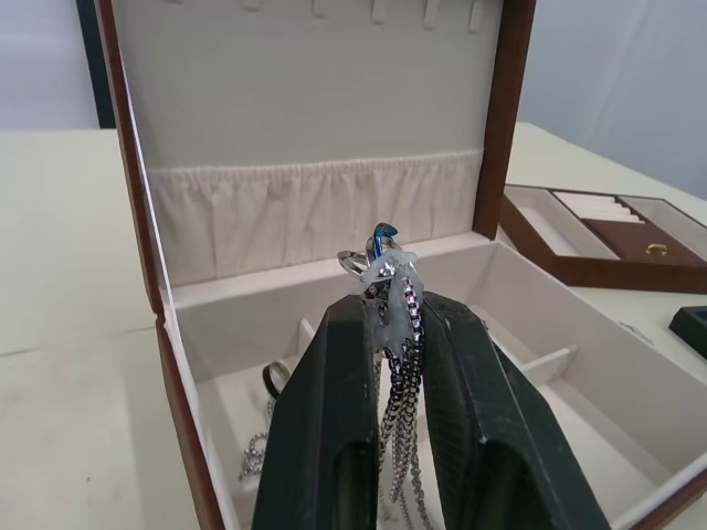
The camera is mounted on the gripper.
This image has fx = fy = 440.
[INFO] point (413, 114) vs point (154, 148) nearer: point (154, 148)
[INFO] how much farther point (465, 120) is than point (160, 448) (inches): 3.4
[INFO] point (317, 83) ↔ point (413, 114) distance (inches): 2.7
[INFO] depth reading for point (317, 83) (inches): 9.1
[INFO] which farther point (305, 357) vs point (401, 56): point (401, 56)
